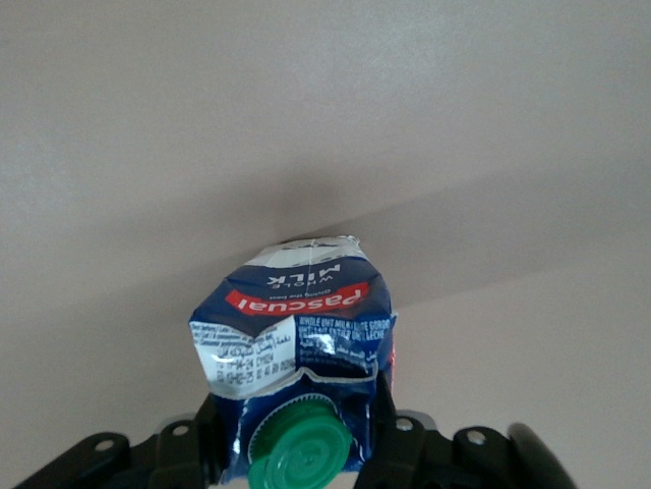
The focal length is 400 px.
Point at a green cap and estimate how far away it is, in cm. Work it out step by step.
Pixel: (299, 448)
Edges: (251, 443), (350, 443)
Apparent span = 350 − 251 = 99 px
Real span ≈ 3.2 cm
Distance from the camera = focal length × real span ÷ apparent span = 400 × 3.2 ÷ 99 = 12.9 cm
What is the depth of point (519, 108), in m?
0.285
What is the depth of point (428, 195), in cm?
30.4
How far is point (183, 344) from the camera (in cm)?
34.6
